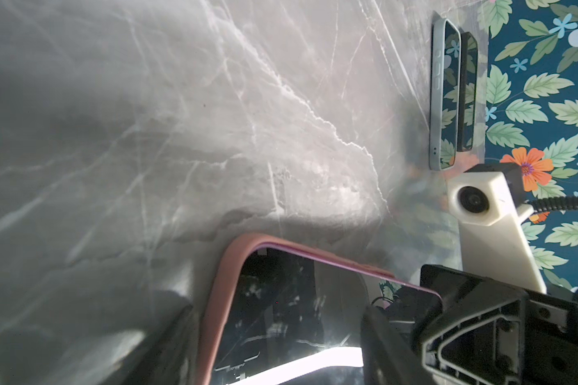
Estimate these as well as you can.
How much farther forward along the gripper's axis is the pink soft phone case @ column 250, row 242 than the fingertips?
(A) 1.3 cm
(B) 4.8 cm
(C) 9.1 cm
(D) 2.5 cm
D
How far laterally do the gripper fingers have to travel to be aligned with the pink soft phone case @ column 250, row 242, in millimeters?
12 mm to the left
